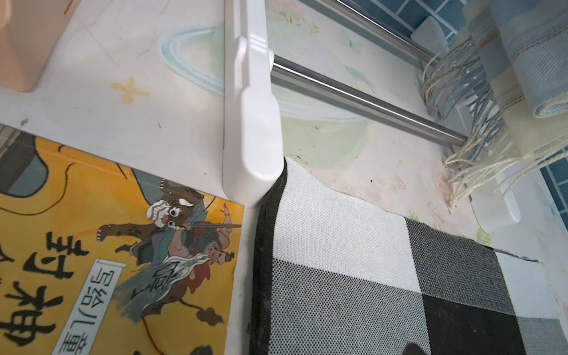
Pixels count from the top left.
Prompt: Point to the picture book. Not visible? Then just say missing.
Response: [33, 251]

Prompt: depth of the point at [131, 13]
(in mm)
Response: 242 millimetres

